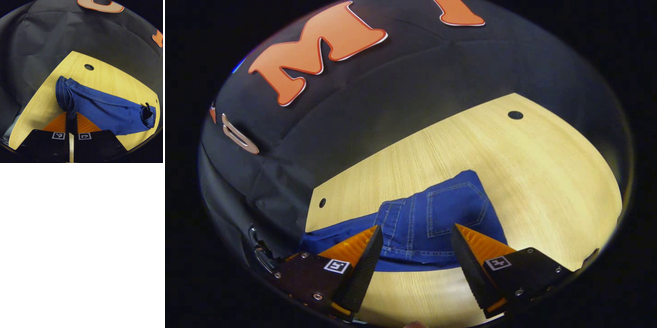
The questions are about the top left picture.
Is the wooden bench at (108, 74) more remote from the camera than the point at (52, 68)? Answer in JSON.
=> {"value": false}
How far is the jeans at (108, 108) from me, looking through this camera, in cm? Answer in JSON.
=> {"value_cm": 20.7}
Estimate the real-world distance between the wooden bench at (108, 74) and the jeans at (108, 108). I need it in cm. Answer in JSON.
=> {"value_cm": 23.5}
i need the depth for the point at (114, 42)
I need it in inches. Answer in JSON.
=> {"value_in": 12.9}
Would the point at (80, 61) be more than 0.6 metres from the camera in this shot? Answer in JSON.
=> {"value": false}
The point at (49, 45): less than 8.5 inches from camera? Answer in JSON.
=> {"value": false}
